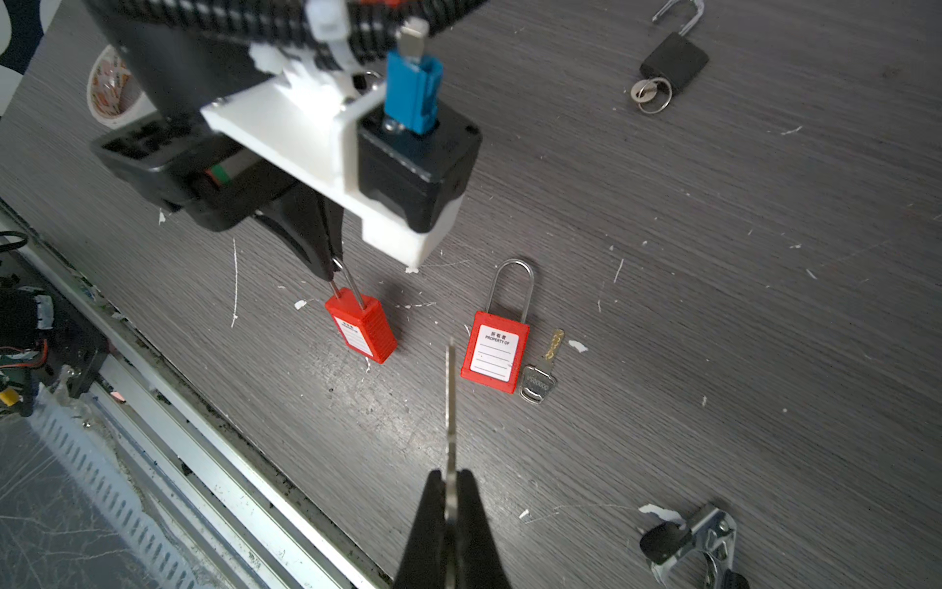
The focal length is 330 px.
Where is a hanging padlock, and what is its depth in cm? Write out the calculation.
Position in the image: (362, 331)
Edges: (336, 323), (376, 299)
Size in the image = √((376 − 336)² + (323 − 299)²) = 47 px
True size ≈ 3.4 cm
Distance = focal length × true size / size in the image = 330 × 3.4 / 47 = 23.9 cm
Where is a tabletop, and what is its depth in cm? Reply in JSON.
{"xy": [713, 305], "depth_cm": 21.6}
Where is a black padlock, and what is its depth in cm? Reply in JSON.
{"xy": [673, 58], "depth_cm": 22.8}
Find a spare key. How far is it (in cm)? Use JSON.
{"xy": [539, 377], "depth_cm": 23.3}
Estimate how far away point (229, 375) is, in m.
0.299
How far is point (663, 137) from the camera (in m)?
0.235
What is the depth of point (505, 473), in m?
0.234
